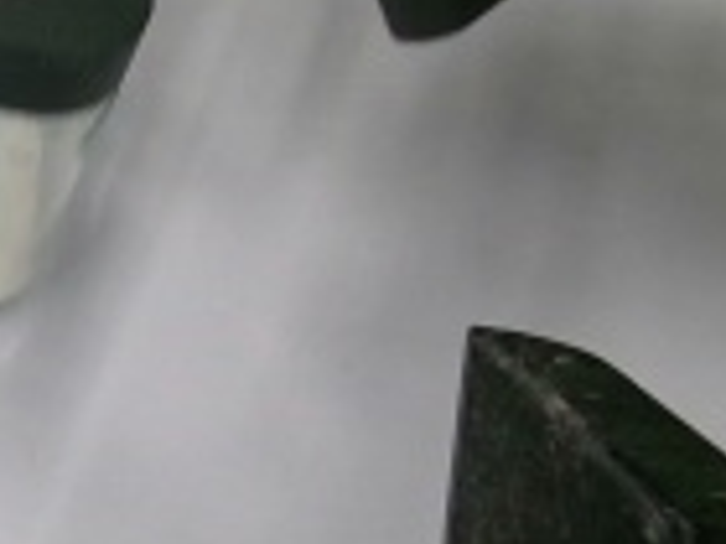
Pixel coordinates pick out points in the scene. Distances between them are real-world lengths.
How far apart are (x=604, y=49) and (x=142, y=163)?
0.162 m

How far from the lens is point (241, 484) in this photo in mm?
235

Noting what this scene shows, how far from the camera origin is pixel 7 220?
0.199m

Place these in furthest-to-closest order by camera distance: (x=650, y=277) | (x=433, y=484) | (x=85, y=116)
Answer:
1. (x=650, y=277)
2. (x=433, y=484)
3. (x=85, y=116)

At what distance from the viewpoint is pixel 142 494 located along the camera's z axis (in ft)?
0.732

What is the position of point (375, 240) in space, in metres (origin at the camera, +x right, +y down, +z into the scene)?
(0.002, -0.007, 0.289)

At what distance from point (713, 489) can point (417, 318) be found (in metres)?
0.199

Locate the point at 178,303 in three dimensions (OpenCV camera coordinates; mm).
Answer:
(-41, 7, 253)

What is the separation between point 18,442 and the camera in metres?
0.217

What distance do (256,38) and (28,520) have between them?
152 millimetres

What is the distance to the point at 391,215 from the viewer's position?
0.971ft

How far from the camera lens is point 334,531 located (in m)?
0.240

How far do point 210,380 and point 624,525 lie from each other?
170 millimetres

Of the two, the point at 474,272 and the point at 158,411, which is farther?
the point at 474,272

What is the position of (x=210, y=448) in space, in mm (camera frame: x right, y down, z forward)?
(-32, 37, 236)

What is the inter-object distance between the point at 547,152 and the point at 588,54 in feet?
0.155

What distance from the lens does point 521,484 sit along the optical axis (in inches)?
3.85

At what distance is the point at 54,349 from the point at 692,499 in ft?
0.570

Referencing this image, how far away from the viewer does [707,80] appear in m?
0.384

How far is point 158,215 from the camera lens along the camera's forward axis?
263 mm

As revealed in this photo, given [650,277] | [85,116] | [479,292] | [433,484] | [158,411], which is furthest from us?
[650,277]

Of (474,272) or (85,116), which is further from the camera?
(474,272)

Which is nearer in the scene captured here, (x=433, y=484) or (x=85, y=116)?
(x=85, y=116)
